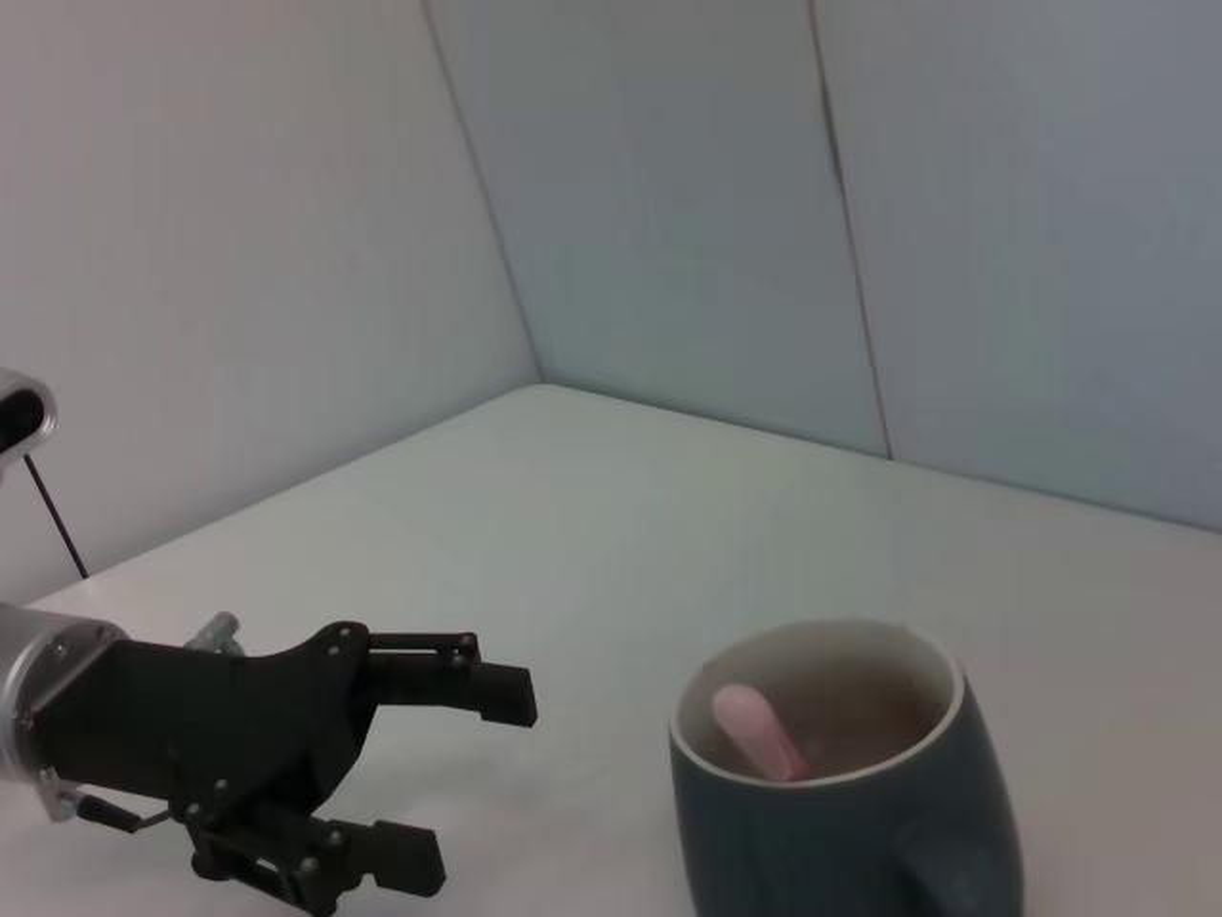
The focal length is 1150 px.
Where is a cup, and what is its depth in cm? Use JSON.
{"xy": [848, 793], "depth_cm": 27.6}
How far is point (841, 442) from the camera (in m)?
0.674
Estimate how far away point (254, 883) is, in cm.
32.1
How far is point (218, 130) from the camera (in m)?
0.775
